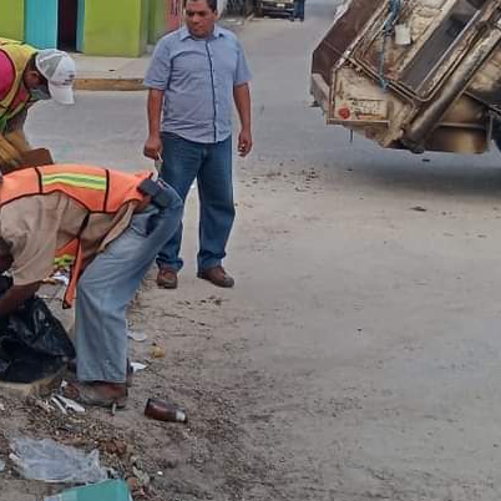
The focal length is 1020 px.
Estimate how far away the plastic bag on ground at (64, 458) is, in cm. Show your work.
Opposite edges: (9, 460), (105, 467)
Real size ≈ 30.4 cm
Size in pixels = √((105 - 9)² + (467 - 460)²) = 96 px
Depth = focal length × real size / size in pixels = 1020 × 30.4 / 96 = 323.0 cm
